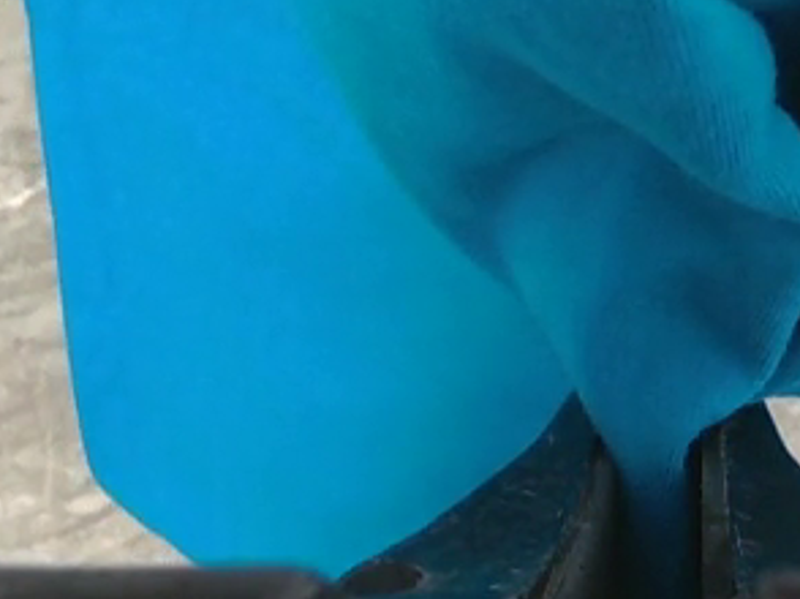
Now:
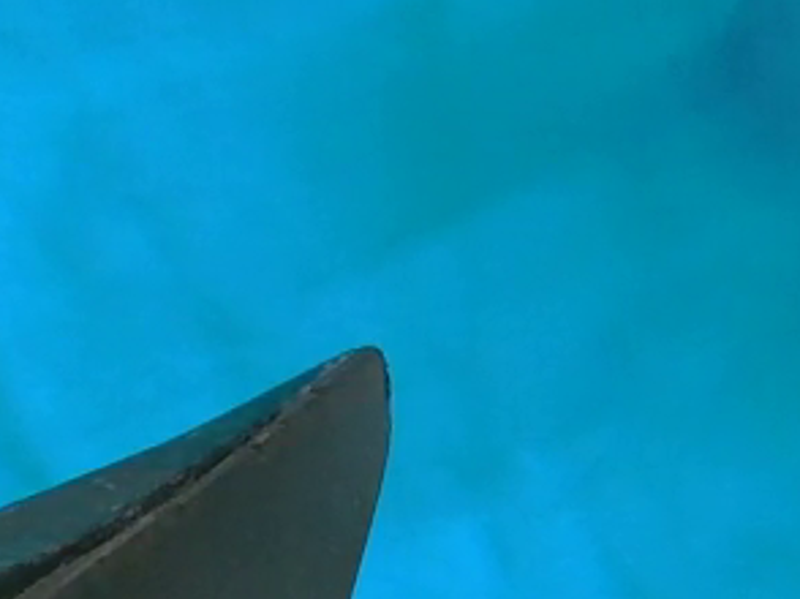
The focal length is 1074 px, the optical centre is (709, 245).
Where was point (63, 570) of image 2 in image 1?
on the gripper
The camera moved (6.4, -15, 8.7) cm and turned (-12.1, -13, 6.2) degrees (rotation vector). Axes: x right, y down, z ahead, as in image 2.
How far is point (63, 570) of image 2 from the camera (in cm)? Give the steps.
Same point in image 1: it moves with the camera, so can't triangulate
Depth ~ 7.6 cm
